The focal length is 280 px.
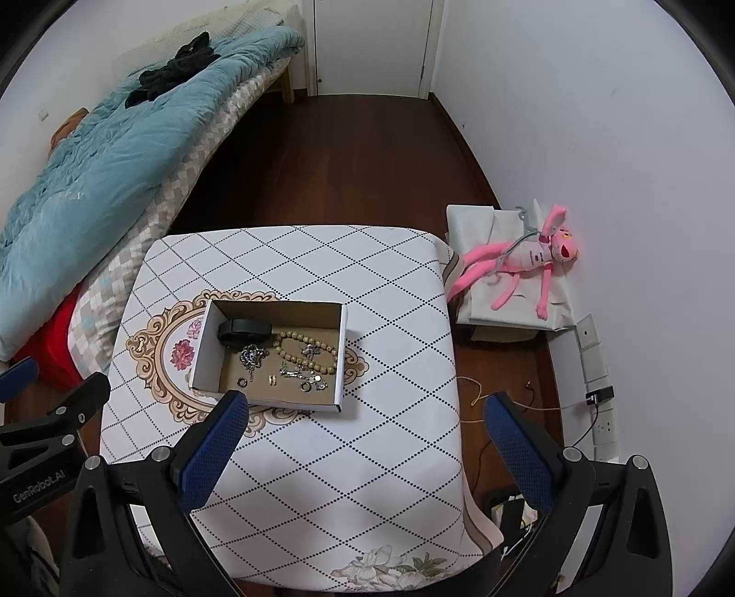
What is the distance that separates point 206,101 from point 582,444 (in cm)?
151.8

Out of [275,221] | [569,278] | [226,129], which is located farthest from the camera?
[275,221]

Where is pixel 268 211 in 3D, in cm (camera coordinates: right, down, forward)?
(-40.6, -41.6, 107.9)

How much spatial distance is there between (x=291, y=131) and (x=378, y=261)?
1.457 metres

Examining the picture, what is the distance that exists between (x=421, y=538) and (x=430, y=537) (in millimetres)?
11

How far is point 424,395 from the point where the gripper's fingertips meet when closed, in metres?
0.247

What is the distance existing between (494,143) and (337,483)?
1328 millimetres

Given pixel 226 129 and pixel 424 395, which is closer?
pixel 424 395

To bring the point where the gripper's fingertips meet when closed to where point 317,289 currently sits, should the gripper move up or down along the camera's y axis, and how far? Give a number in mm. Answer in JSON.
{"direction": "up", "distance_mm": 70}

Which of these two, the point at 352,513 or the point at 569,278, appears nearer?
the point at 352,513

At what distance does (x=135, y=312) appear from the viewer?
38.4 centimetres

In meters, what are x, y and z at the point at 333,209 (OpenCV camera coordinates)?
(-0.132, -0.418, 1.094)

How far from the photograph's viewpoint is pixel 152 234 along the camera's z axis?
484mm

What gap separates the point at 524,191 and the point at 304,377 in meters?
0.967

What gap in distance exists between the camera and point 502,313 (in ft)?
2.247

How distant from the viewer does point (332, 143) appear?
1.333 meters

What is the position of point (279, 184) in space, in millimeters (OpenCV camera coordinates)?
(-392, -583, 1161)

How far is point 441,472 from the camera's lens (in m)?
0.307

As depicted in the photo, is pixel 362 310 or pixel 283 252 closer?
pixel 362 310

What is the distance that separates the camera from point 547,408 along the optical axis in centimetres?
73.3

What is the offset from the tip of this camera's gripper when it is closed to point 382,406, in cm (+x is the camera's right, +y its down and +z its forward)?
(2.0, 8.3, 21.7)

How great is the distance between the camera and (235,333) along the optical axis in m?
0.332

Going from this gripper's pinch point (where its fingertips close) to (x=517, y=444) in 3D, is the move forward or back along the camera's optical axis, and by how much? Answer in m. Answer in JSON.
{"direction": "back", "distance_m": 0.051}

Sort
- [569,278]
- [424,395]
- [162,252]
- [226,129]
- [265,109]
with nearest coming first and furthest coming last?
1. [424,395]
2. [162,252]
3. [569,278]
4. [226,129]
5. [265,109]

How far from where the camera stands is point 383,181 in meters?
1.192

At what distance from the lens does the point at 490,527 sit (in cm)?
31.3

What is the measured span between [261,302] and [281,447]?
0.183m
